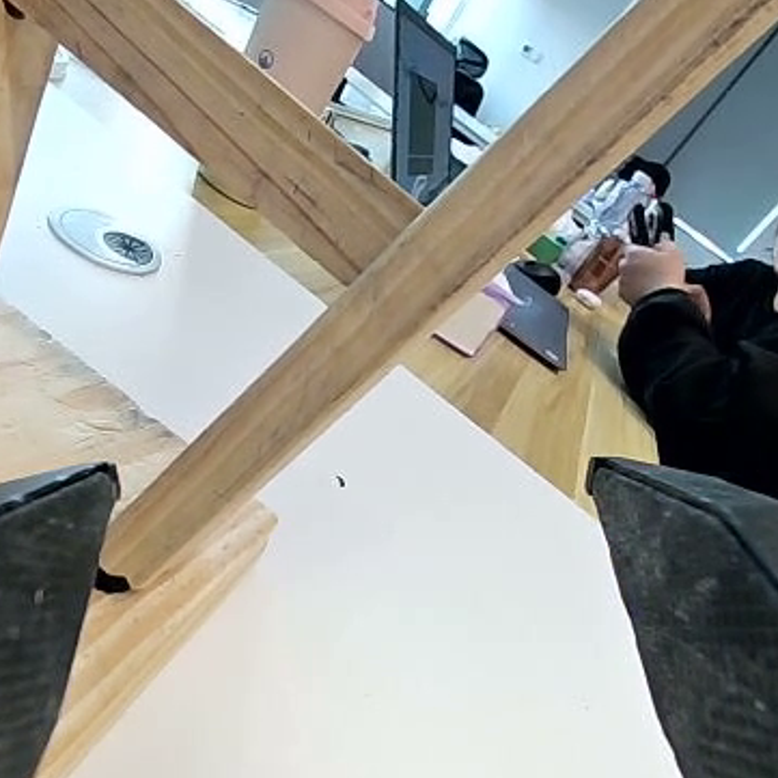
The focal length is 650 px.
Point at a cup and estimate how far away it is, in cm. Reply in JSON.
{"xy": [309, 18], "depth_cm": 48.7}
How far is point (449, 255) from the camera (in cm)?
12.7
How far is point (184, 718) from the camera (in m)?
0.188
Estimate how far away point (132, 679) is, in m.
0.178
